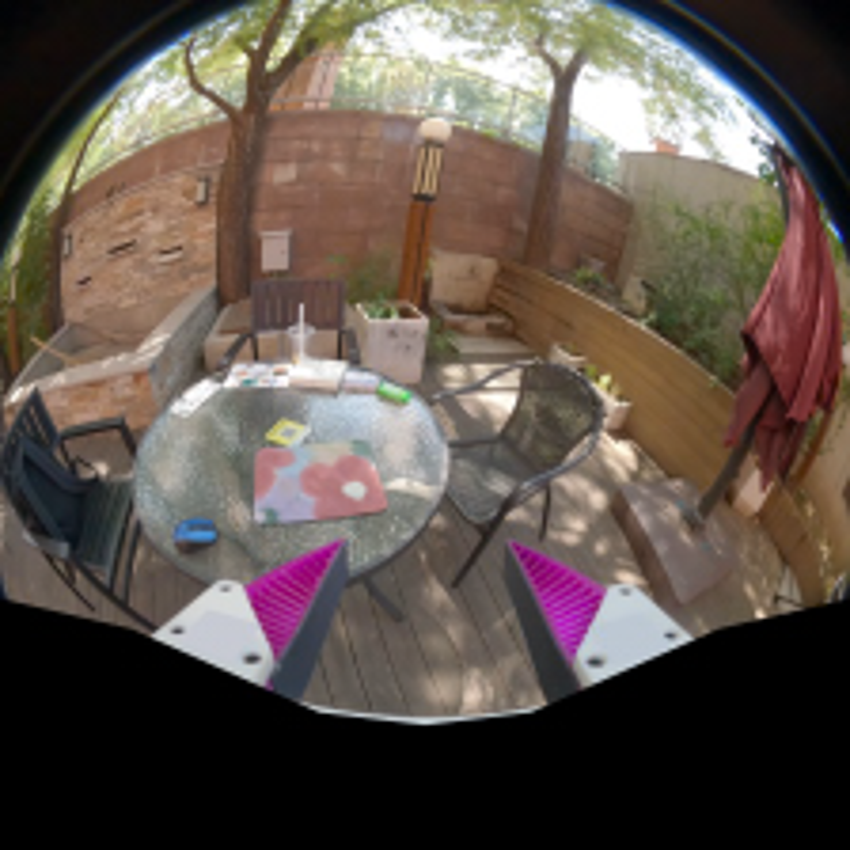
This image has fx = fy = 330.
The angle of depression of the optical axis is 36 deg.
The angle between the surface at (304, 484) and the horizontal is 2 deg.
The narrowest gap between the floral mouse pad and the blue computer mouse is 8.3 centimeters.
